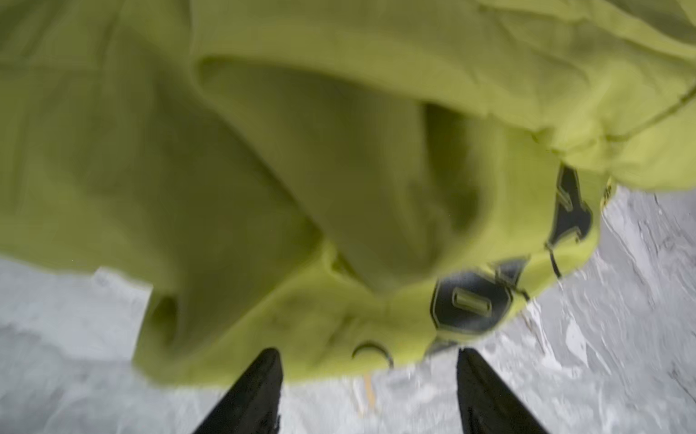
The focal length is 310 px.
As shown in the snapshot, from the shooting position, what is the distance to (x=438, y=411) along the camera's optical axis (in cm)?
20.5

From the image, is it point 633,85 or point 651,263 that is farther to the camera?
point 651,263

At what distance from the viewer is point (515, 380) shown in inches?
8.83

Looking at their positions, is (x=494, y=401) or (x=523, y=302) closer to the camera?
(x=494, y=401)

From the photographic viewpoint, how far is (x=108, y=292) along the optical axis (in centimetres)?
16.1

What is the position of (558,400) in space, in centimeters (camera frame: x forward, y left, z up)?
(23.4, -16.4, -13.3)

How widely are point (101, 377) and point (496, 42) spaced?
21.1 centimetres

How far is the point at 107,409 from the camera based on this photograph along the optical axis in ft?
0.518

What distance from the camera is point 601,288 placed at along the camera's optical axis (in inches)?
10.15

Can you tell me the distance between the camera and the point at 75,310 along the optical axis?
0.516ft

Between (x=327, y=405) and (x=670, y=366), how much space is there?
0.333m

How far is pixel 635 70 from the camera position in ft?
0.308

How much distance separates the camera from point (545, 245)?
12.1 centimetres

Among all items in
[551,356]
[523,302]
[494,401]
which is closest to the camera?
[494,401]

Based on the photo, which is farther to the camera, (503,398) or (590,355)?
(590,355)

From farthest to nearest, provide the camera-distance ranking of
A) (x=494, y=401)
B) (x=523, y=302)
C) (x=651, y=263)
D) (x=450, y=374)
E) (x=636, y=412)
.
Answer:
(x=651, y=263)
(x=636, y=412)
(x=450, y=374)
(x=523, y=302)
(x=494, y=401)

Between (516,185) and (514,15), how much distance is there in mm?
52

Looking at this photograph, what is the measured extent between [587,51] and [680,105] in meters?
0.046

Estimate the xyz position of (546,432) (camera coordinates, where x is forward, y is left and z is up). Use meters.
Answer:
(0.062, -0.040, -0.041)

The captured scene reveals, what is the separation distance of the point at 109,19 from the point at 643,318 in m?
0.412

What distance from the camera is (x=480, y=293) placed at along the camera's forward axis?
15.3 cm

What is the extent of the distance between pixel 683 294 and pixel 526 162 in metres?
0.342

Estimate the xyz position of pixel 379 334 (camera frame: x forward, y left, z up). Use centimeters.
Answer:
(14.1, -1.5, -4.9)
